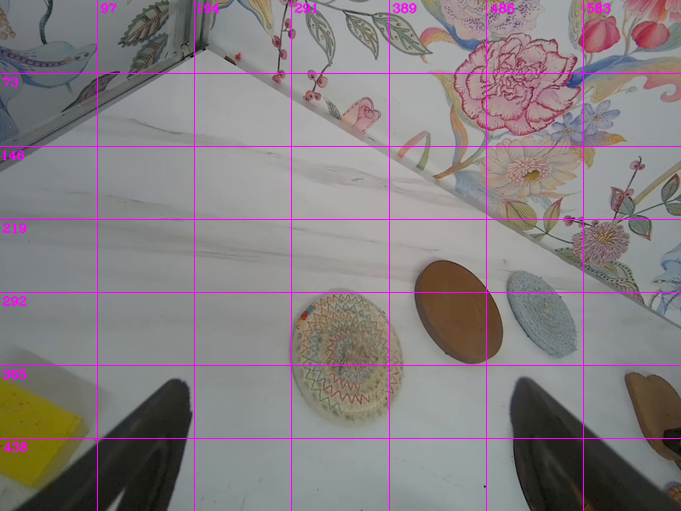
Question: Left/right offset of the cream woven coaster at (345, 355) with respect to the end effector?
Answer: left 0.004 meters

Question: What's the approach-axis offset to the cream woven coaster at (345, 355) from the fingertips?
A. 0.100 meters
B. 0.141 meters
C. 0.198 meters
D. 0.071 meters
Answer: B. 0.141 meters

